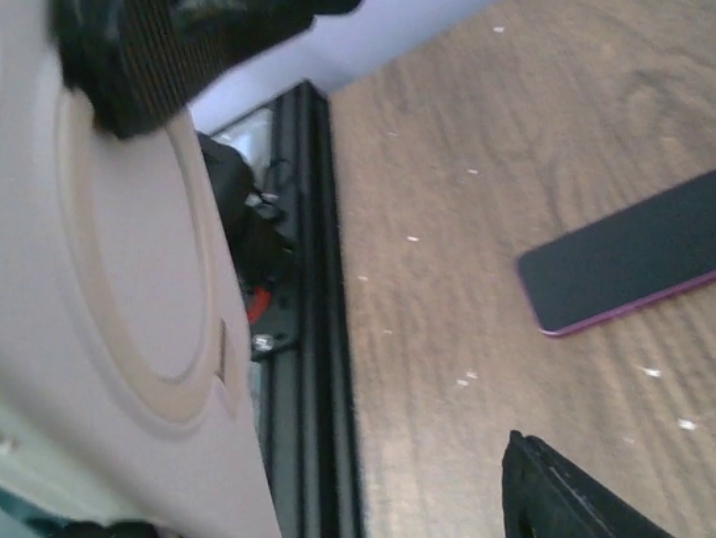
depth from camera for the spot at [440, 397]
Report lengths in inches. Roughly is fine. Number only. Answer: 14
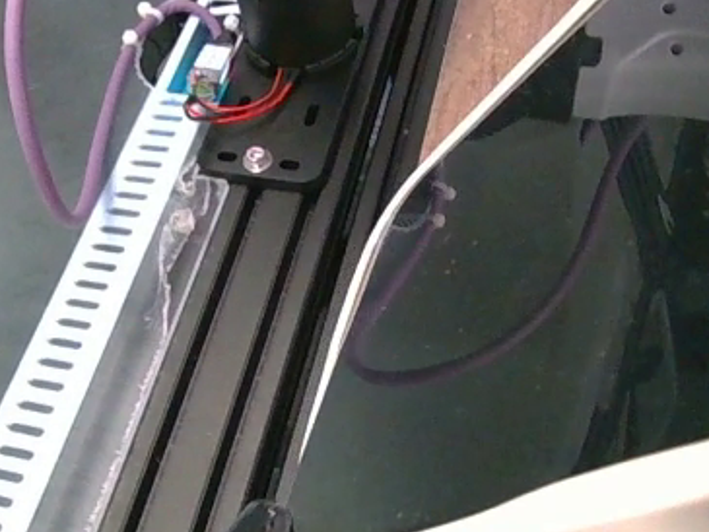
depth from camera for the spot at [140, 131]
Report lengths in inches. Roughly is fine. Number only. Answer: 17
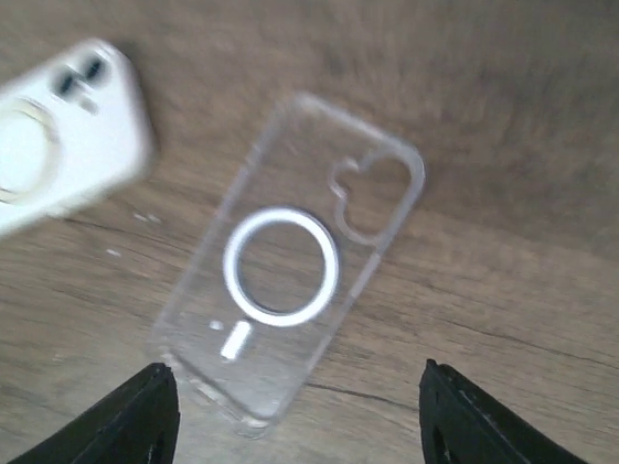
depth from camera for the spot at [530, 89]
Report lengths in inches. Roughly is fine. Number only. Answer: 7
